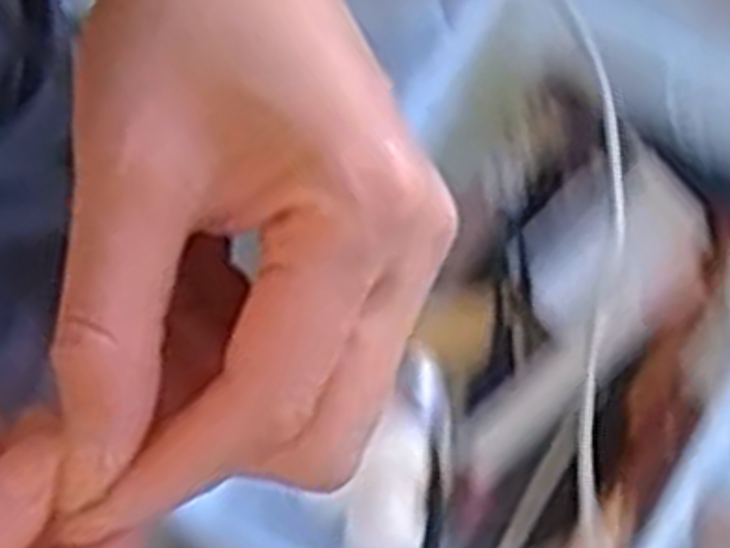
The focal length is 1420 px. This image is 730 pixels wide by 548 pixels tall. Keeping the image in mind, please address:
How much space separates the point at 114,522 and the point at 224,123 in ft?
0.246

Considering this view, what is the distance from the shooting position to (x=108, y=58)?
0.260 meters

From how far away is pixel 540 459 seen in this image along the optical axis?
0.479 m

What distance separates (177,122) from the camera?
254 mm

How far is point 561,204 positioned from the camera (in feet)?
1.639

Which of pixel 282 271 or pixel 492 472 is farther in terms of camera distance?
pixel 492 472

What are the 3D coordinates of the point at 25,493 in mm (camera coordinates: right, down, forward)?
(-60, 39, 256)

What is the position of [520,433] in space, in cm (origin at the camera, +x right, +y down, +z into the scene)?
(5.3, 5.4, 48.1)

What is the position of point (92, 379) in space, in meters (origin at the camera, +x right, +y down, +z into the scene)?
(-0.048, 0.019, 0.255)

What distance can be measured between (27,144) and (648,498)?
22.9 cm

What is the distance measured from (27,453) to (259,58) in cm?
8.2

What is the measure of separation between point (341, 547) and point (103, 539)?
0.699ft

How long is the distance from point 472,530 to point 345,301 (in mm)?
241

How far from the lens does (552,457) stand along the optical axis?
47.8 cm

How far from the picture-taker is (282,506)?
0.479 meters

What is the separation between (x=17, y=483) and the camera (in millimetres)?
257

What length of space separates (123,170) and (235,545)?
9.80 inches

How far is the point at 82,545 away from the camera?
10.39 inches

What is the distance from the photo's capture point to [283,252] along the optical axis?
0.827 feet
